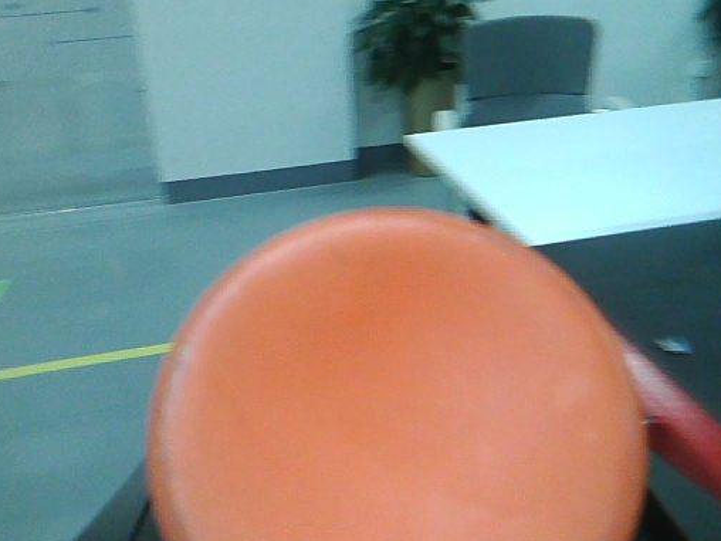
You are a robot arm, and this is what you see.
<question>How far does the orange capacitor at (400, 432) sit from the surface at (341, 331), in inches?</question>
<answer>0.5 inches</answer>
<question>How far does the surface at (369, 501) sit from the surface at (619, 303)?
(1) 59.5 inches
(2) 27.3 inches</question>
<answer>2</answer>
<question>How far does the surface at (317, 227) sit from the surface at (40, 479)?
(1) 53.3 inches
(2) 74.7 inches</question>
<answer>2</answer>
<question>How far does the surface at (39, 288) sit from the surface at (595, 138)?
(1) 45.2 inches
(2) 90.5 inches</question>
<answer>2</answer>
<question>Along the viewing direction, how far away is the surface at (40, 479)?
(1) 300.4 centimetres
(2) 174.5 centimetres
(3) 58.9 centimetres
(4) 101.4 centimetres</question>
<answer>2</answer>
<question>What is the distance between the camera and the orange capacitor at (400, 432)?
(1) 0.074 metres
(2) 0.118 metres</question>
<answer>1</answer>
